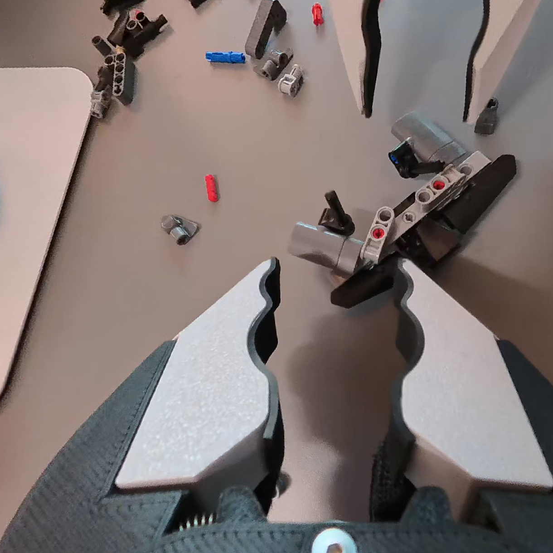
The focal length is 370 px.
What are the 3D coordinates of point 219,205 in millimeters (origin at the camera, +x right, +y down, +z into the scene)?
(-28, -38, 211)

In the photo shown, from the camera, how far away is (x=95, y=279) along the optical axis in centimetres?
22.6

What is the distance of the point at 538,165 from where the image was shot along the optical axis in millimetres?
155

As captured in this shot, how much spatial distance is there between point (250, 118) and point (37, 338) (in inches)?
6.76

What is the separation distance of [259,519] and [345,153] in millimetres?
176

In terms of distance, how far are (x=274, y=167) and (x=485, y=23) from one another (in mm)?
115

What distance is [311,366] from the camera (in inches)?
6.66

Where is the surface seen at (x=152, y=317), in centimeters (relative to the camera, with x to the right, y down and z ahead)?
(-6.2, 2.3, 20.6)

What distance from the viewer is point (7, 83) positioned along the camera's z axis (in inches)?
11.48

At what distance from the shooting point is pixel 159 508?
0.196 feet

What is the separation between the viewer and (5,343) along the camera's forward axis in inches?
9.09

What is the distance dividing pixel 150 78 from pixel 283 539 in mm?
270

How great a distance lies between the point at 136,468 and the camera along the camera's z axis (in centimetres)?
6.7

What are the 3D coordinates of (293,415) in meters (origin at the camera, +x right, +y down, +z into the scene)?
(0.010, 0.065, 0.166)

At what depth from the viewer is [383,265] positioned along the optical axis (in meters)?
0.154

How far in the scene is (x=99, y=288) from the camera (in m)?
0.223
